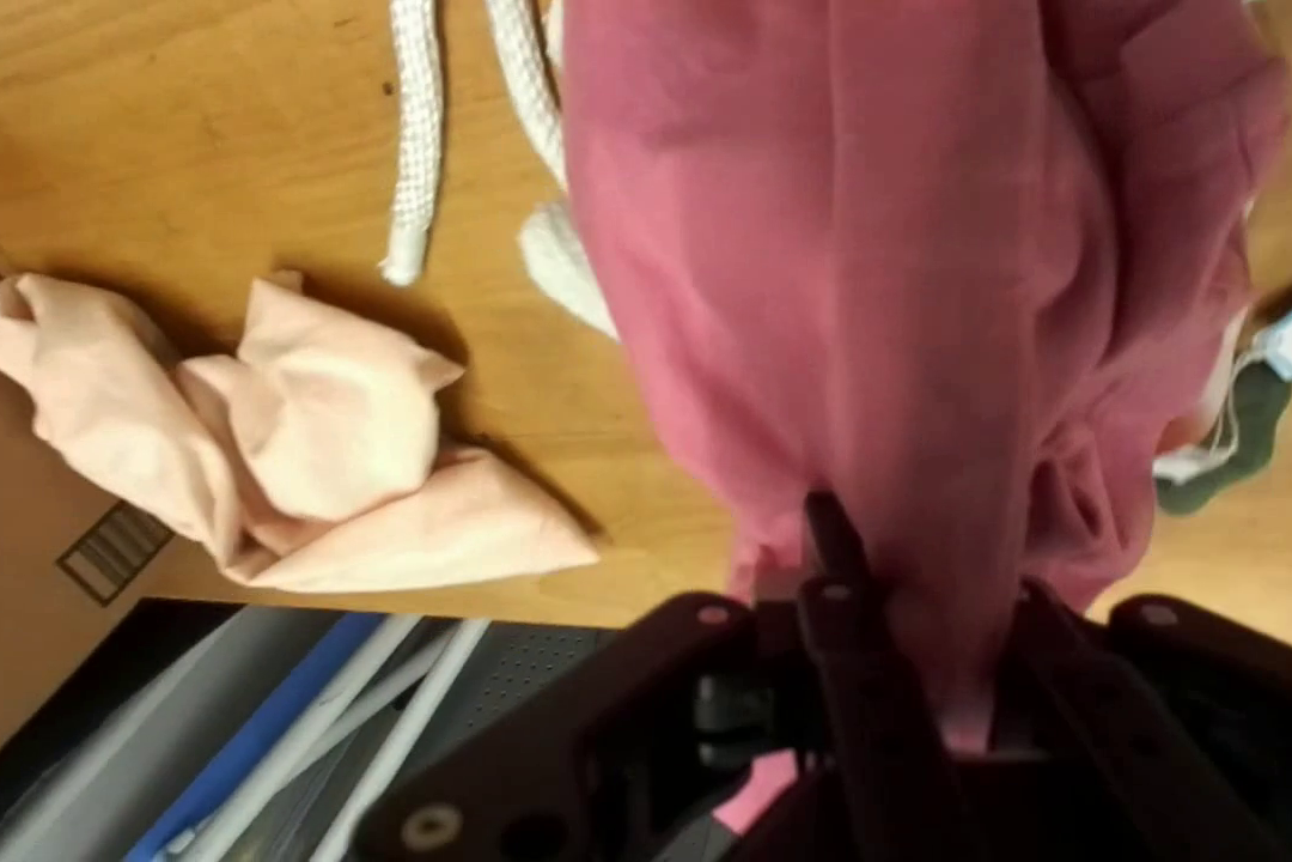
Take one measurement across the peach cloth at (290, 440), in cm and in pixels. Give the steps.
Physical size ≈ 29.7 cm
Edge pixels: (6, 280), (525, 574)
Size in pixels = √((525 - 6)² + (574 - 280)²) = 596 px
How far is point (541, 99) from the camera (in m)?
0.30
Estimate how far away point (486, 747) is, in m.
0.09
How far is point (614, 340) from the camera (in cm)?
36.9
